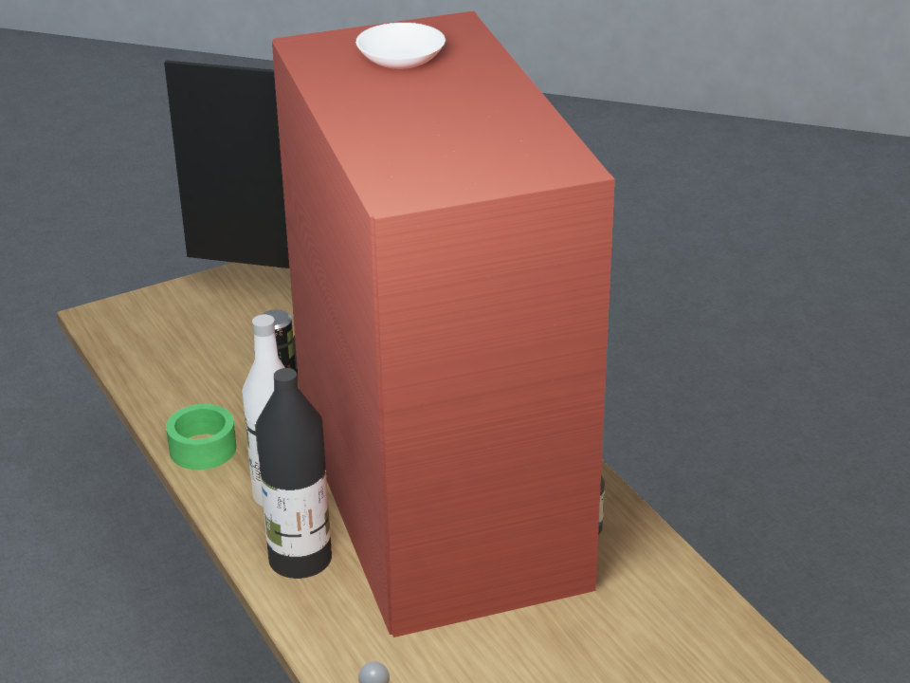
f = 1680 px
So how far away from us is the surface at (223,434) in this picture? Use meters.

Somewhere near 2.50 meters.

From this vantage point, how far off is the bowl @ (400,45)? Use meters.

It's about 2.23 meters away.

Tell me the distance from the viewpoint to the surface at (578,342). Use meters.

About 2.04 meters from the camera.

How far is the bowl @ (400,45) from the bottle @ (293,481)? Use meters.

Roughly 0.59 meters.

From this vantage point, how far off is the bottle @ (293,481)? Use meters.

Estimated at 2.21 meters.

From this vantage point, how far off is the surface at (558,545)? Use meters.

Its depth is about 2.21 meters.

